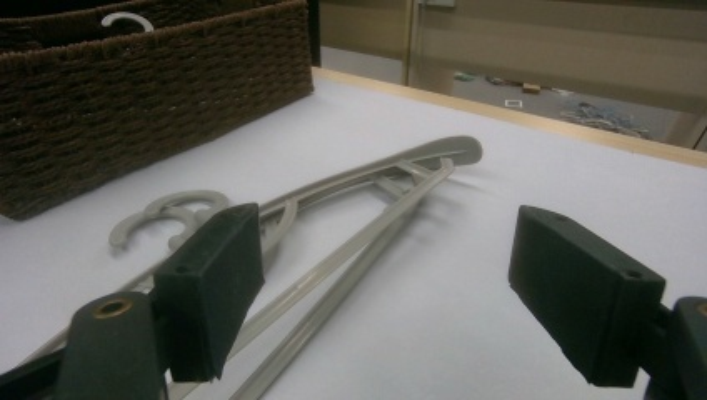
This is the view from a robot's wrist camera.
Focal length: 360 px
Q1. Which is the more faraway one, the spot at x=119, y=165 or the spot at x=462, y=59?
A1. spot at x=462, y=59

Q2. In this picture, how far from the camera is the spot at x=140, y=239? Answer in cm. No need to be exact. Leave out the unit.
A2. 29

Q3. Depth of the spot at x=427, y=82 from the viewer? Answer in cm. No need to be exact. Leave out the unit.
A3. 196

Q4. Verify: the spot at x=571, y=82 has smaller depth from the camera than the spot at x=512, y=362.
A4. no

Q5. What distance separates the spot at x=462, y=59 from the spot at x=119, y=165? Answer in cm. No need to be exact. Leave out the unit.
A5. 165

